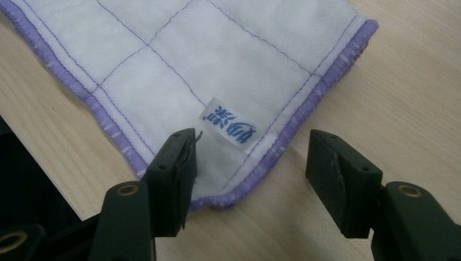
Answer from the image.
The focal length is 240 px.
How far is the small printed label at column 221, row 117 to the cloth at column 224, row 67? Measure in mm. Leave out the unit. Answer: 32
What is the real-world size of the small printed label at its longest? Measure in mm. Leave out the unit. Answer: 25
How far should the jaws open to grab the small printed label? Measure in mm. Leave out the unit. Answer: 12
